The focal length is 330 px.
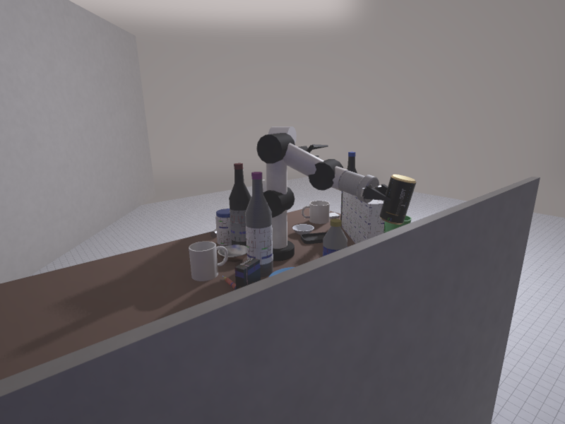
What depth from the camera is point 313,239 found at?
48.04 inches

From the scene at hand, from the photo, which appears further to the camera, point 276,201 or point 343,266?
point 276,201

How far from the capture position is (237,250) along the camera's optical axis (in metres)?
1.137

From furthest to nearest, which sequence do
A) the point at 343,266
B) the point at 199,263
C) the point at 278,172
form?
the point at 278,172 → the point at 199,263 → the point at 343,266

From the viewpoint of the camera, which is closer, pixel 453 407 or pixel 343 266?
pixel 343 266

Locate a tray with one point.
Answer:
[313, 237]

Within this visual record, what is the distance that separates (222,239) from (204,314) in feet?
2.891

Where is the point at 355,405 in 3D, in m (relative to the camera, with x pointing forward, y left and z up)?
(0.555, -0.121, -0.320)

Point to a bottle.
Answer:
(259, 227)

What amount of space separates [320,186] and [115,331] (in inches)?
26.02

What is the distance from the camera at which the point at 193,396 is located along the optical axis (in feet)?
1.113

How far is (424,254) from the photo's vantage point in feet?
1.973

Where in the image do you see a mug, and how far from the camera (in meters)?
(318, 212), 1.429 meters

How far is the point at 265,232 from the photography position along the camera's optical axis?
0.943 m

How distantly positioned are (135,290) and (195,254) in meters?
0.187

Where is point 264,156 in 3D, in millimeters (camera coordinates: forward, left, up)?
(1005, 54, 167)

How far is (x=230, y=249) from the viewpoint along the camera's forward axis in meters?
1.136

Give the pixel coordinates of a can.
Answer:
(397, 199)

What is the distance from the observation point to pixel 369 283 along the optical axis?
50.5 cm

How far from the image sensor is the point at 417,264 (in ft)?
1.938

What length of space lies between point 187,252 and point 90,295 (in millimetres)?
337
